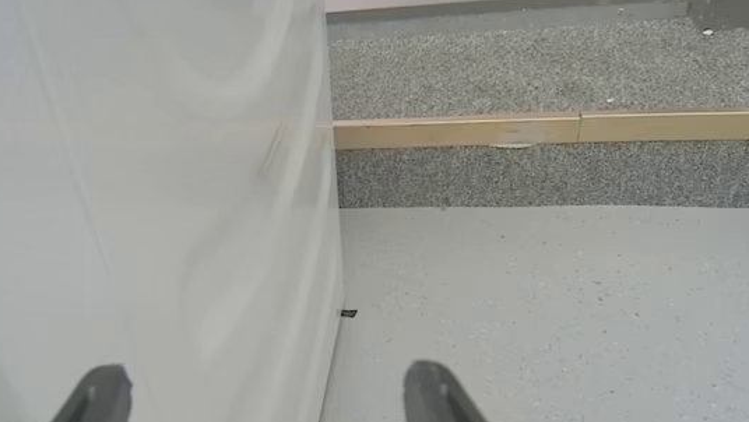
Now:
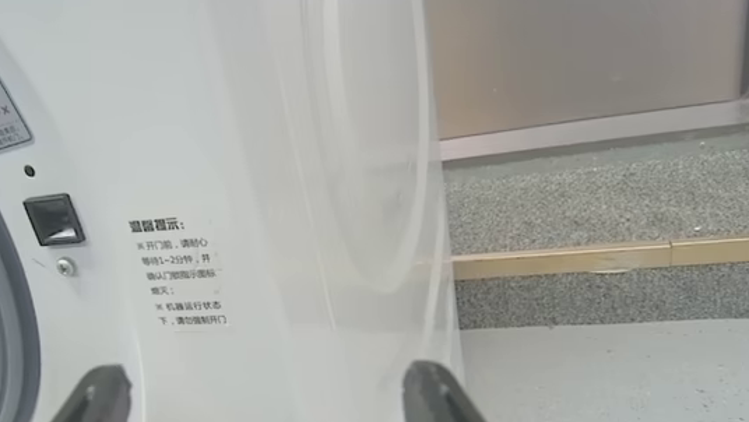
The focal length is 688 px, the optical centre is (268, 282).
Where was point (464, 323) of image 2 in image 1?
[348, 200]
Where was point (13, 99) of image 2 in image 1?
out of view
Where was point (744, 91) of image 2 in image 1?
out of view
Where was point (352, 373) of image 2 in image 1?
[117, 226]
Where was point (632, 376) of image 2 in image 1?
[524, 264]
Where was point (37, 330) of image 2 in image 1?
out of view
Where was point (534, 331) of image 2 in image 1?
[423, 212]
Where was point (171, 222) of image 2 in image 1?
out of view
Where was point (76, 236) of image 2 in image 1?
out of view
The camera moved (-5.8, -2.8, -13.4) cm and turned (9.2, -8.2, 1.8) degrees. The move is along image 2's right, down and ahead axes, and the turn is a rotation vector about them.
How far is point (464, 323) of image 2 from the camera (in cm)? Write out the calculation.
Same point in image 1: (348, 200)
Lens distortion: small
Without the rotation = (348, 200) rotated by (-9.2, 8.2, -1.8) degrees = (449, 306)
Parallax in y = 306 - 323 = -17 px
Pixels from centre = 306 - 282 = 24 px
Depth = (focal length × move down - pixels from centre × move ahead) / parallax = (688 × (-2.8) - 24 × (-13.4)) / (-17) = (-1926.4 - (-321.6)) / (-17) = -1604.8 / (-17) = 94.4 cm
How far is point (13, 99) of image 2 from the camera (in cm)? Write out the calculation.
Same point in image 1: out of view, so can't triangulate
Depth by eye ≈ 26.7 cm
